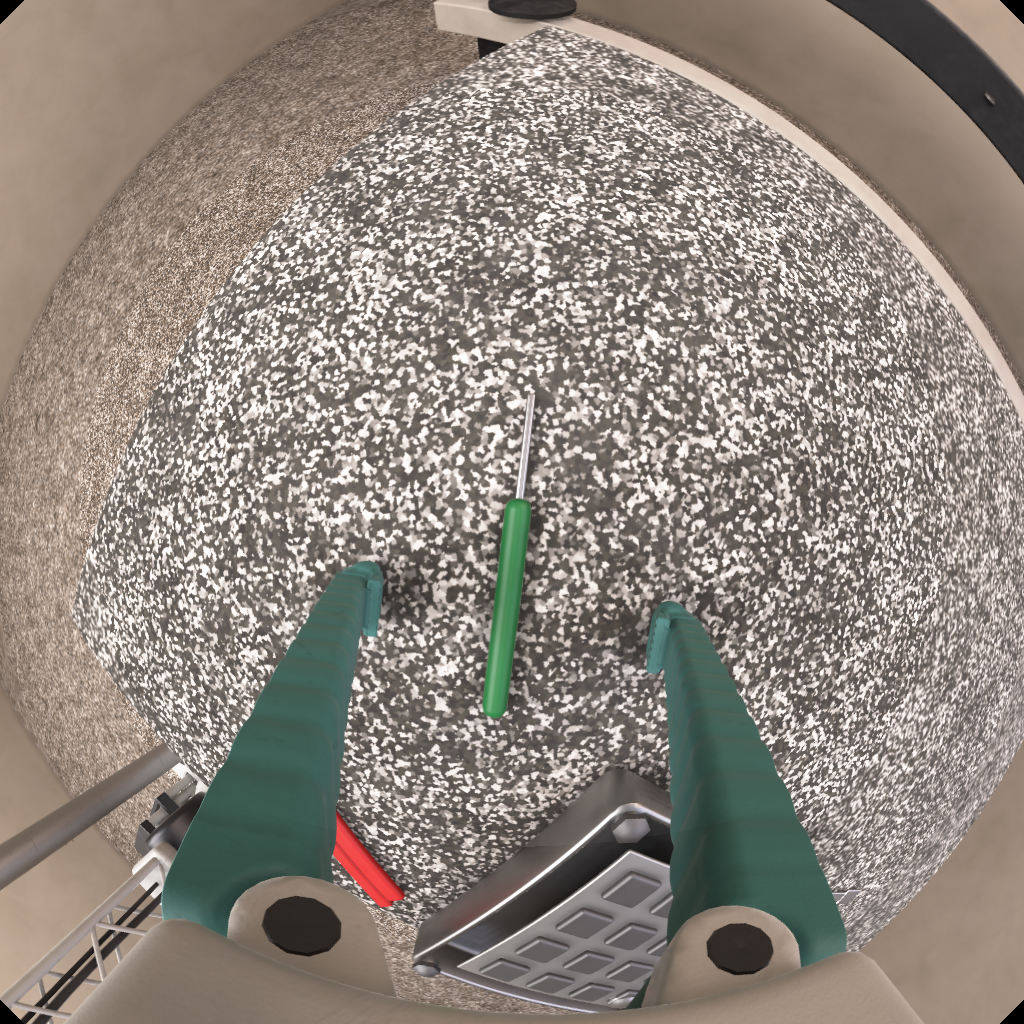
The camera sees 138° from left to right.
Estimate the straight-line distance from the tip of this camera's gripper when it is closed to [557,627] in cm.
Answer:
3.1

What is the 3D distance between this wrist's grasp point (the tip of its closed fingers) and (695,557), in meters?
0.139

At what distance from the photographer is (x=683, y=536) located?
0.295m

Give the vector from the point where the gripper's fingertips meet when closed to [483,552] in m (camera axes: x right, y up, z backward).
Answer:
(-0.023, 0.045, -0.004)

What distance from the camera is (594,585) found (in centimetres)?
29.6

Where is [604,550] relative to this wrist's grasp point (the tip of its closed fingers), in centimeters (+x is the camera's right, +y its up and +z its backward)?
(6.2, 4.6, -0.2)

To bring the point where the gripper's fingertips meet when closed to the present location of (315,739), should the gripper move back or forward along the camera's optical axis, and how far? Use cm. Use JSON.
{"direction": "back", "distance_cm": 21.7}

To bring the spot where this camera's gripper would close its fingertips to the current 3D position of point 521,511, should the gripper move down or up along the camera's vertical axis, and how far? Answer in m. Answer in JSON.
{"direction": "up", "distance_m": 0.074}

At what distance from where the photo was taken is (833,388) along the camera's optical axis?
292mm

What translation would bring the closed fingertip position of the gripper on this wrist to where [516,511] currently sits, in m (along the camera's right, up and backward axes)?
(0.000, 0.074, 0.015)

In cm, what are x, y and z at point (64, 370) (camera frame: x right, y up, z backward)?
(-212.5, 67.2, -113.2)

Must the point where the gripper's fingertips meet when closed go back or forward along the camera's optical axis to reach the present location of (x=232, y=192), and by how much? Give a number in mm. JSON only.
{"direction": "forward", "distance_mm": 821}

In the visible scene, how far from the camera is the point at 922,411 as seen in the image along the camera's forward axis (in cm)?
29.0

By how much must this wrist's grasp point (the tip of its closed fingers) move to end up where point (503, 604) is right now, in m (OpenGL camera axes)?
(-0.009, 0.012, 0.014)

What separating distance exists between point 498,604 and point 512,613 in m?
0.011

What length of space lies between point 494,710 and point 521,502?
0.485 ft

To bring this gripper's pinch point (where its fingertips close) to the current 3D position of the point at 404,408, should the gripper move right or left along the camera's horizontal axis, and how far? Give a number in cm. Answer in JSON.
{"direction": "left", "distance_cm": 8.2}

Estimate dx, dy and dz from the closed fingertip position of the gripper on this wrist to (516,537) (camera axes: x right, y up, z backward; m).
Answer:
(0.000, 0.057, 0.015)

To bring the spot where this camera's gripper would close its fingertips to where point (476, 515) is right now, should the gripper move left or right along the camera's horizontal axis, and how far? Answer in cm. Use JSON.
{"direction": "left", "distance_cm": 2.8}
